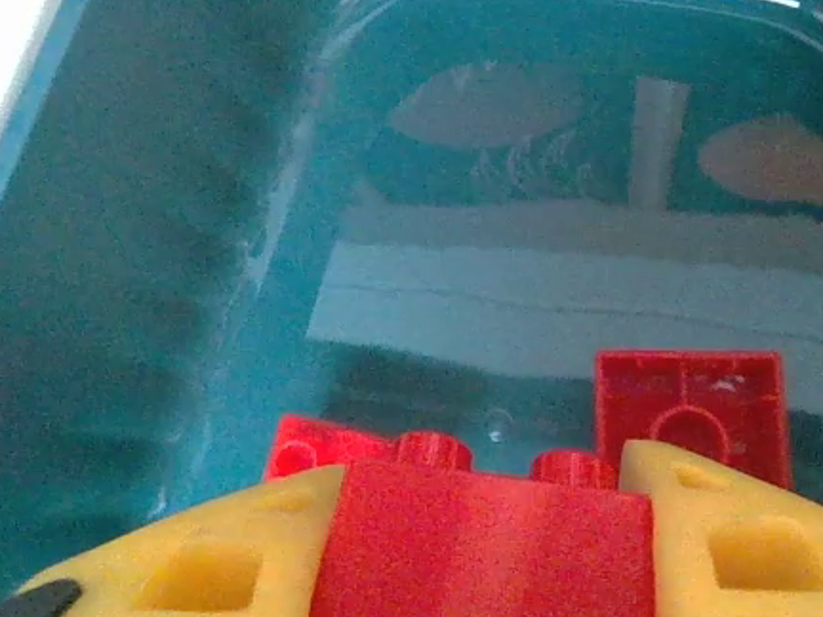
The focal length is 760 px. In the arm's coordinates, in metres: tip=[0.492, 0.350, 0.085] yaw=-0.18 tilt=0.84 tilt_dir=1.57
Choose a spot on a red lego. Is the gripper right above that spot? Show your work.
Red lego: at (481, 579)
Spot straight below the gripper: (477, 500)
Offset right in the image ≈ 0.006 m
Offset up in the image ≈ -0.006 m
Image right, in the arm's axes = (cos(yaw), sin(yaw)) = (cos(-0.18), sin(-0.18)) = (0.984, -0.179)
Image up, in the arm's axes = (-sin(yaw), cos(yaw)) = (0.179, 0.984)
Move = offset right × image right + offset up × image up = 0.006 × (0.984, -0.179) + (-0.006) × (0.179, 0.984) = (0.005, -0.007) m
Goal = tip + move = (0.492, 0.350) + (0.005, -0.007) = (0.497, 0.343) m
Distance to move = √(0.005² + (-0.007)²) = 0.009 m
Lined up (within 0.02 m)? 0.009 < 0.02, so yes
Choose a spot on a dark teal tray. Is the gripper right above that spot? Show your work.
Dark teal tray: at (140, 139)
Spot straight below the gripper: (477, 500)
Offset right in the image ≈ -0.068 m
Offset up in the image ≈ 0.068 m
Image right, in the arm's axes = (cos(yaw), sin(yaw)) = (cos(-0.18), sin(-0.18)) = (0.984, -0.179)
Image up, in the arm's axes = (-sin(yaw), cos(yaw)) = (0.179, 0.984)
Move = offset right × image right + offset up × image up = -0.068 × (0.984, -0.179) + 0.068 × (0.179, 0.984) = (-0.055, 0.079) m
Goal = tip + move = (0.492, 0.350) + (-0.055, 0.079) = (0.437, 0.429) m
Distance to move = √((-0.055)² + 0.079²) = 0.096 m
Lined up (within 0.02 m)? 0.096 ≥ 0.02, so no
